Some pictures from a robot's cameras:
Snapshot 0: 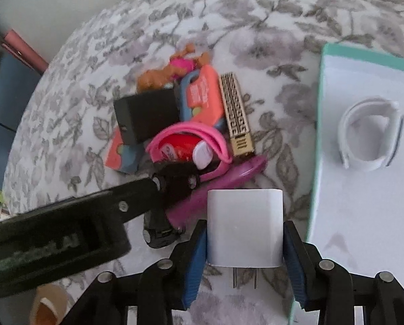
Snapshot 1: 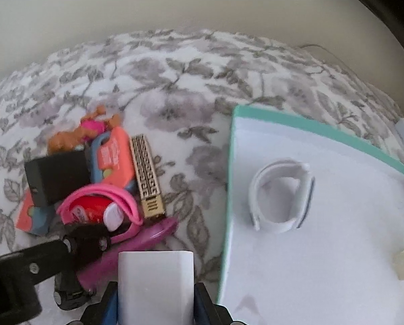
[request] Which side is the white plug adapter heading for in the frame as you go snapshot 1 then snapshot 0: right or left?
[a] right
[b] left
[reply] [a]
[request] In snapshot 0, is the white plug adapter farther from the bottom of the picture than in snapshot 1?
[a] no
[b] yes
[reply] [b]
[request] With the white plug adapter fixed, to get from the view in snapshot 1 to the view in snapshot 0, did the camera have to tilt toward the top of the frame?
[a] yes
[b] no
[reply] [b]
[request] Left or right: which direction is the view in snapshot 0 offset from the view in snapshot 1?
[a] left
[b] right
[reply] [a]
